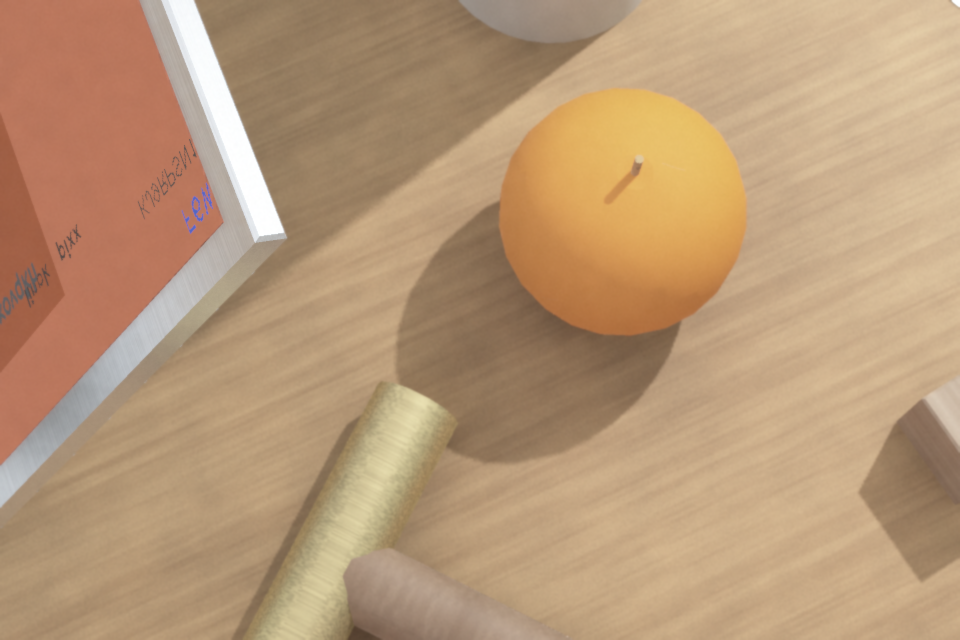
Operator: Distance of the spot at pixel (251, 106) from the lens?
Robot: approximately 0.591 meters
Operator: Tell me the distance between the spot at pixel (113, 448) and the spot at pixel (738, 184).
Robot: approximately 0.204 meters
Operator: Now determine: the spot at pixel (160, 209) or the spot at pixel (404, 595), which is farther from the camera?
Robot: the spot at pixel (404, 595)
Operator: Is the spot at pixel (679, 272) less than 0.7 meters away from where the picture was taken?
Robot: yes
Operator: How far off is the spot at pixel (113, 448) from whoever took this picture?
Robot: approximately 0.558 meters
